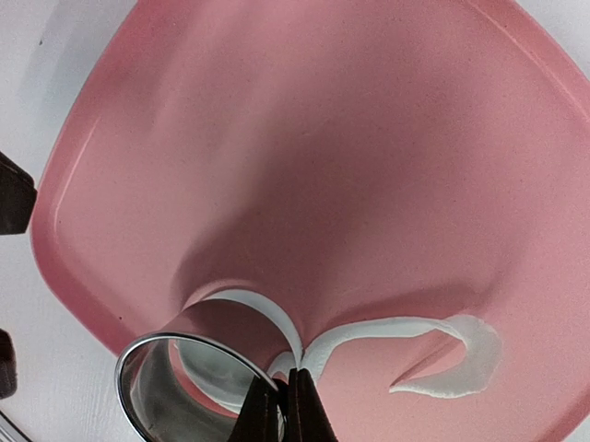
Q1. Tell the distance of the fingers tips to the pink tray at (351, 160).
A1. 7.7 centimeters

